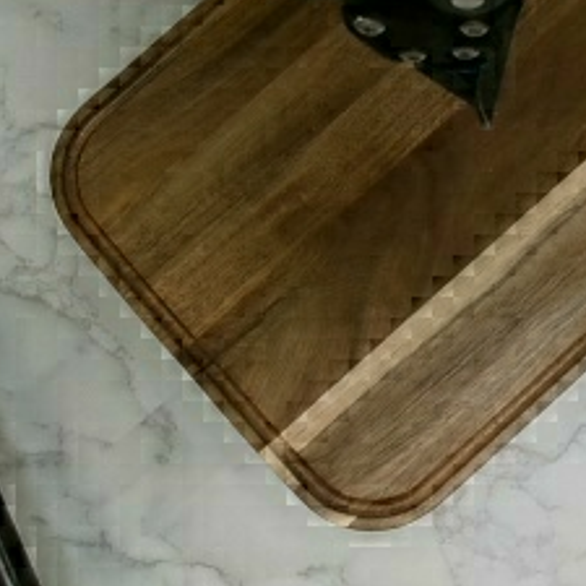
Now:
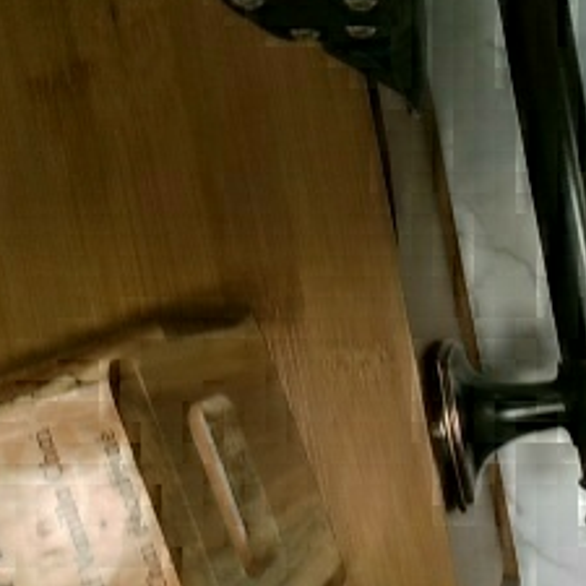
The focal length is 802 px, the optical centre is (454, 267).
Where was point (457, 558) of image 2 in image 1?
out of view
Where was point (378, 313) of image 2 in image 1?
out of view
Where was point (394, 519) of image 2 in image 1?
out of view
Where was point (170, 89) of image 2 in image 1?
out of view
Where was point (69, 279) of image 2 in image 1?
out of view
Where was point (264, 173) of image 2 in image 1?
out of view
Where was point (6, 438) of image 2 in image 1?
out of view
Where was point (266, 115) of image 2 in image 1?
out of view
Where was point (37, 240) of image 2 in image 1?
out of view
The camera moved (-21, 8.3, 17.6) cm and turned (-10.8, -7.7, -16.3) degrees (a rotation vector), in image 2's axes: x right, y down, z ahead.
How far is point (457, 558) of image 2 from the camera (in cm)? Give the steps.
Same point in image 1: out of view, so can't triangulate
Estimated depth ~ 22.0 cm
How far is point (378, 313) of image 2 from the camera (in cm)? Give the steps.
Same point in image 1: out of view, so can't triangulate
Estimated depth ~ 21.3 cm
